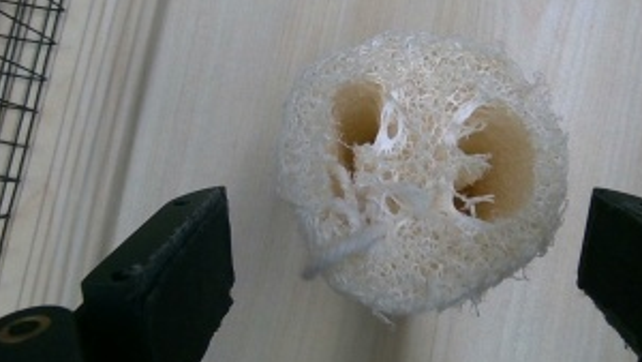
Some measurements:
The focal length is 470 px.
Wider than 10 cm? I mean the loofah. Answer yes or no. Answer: no
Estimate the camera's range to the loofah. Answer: roughly 10 cm
